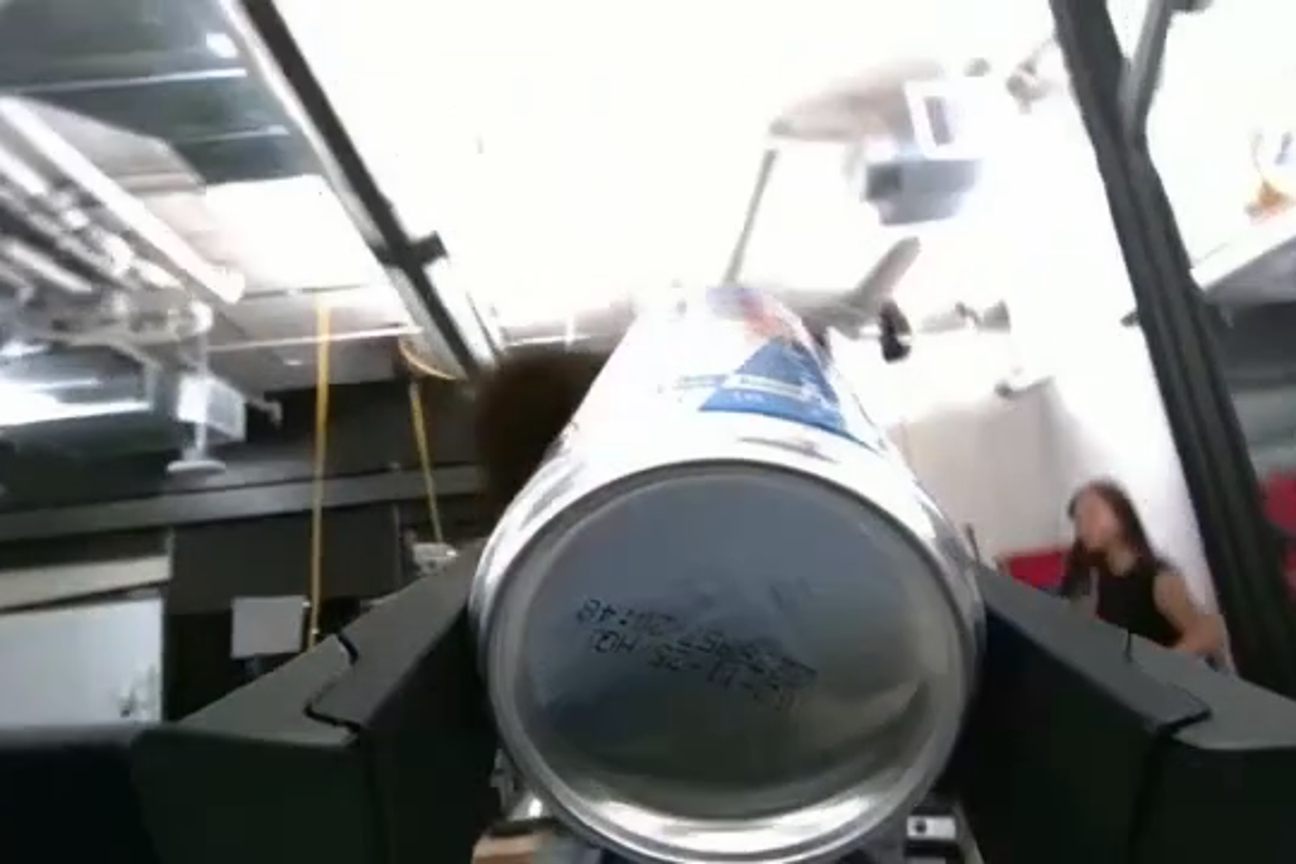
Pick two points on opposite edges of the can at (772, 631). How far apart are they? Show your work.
Real span ≈ 5.2 cm
Edge pixels: (538, 473), (949, 751)
Span in the image = √((949 - 538)² + (751 - 473)²) = 496 px
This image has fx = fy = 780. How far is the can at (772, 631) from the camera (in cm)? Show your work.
Depth = focal length · real span / span in the image = 780 · 5.2 / 496 = 8.2 cm
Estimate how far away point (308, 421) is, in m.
4.134
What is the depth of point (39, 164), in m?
2.415
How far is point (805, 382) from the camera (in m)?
0.099
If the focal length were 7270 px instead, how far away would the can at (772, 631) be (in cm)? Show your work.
Depth = focal length · real span / span in the image = 7270 · 5.2 / 496 = 76.2 cm
